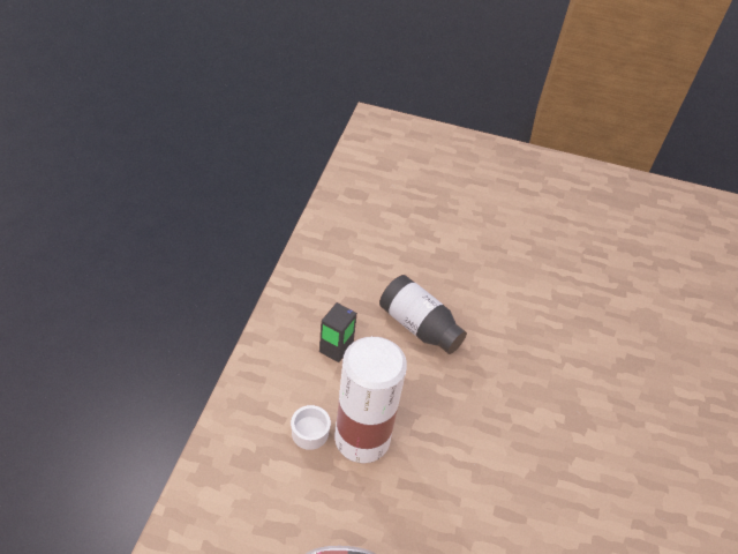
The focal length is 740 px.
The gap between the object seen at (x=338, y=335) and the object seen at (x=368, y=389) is 64 mm.
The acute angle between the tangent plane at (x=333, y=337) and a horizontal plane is 90 degrees.
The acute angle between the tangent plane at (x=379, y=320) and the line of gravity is 90 degrees.
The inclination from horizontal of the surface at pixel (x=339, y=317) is 0 degrees.
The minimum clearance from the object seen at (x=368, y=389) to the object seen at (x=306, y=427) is 6 mm.
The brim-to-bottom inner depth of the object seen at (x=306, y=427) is 15 mm.
